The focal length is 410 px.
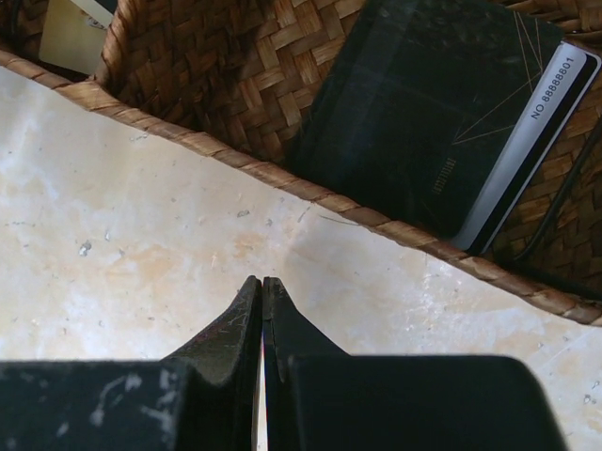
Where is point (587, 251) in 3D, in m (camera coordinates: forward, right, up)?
(0.130, 0.089, -0.008)

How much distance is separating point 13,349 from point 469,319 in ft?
0.769

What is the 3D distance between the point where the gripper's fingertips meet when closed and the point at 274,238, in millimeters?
41

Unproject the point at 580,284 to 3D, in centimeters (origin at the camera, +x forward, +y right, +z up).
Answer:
(12.0, 8.0, -1.7)

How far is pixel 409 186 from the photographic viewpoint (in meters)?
0.165

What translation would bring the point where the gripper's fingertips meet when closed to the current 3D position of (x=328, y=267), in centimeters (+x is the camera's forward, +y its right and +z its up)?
(3.6, 2.5, 0.3)

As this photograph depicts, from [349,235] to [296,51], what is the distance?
0.083 m

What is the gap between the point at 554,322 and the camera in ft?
0.571

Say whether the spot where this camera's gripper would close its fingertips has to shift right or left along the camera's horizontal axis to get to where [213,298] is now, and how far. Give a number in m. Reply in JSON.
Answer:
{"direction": "left", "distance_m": 0.029}

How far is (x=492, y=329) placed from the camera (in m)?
0.178

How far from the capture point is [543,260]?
152 millimetres

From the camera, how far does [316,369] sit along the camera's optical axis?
3.3 cm

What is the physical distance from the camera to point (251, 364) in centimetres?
7.7

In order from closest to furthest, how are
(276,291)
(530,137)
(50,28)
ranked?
(276,291) < (530,137) < (50,28)

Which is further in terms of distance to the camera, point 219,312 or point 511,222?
point 219,312

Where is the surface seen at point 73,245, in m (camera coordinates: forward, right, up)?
(0.200, -0.116, -0.010)

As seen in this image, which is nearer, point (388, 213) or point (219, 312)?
point (388, 213)

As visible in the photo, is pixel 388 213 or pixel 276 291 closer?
pixel 276 291

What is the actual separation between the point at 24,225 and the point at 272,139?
13.9 cm

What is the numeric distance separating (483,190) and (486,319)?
0.057 metres

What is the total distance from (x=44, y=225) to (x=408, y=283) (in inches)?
7.18

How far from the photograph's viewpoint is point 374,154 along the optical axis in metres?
0.165

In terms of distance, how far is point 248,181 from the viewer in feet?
0.608

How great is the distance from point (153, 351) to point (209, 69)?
5.45 inches

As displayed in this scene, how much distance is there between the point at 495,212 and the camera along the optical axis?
0.165 m

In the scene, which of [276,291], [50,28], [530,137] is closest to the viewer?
[276,291]

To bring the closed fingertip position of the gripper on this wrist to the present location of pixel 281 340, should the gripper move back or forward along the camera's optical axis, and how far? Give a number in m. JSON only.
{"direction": "back", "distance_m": 0.063}
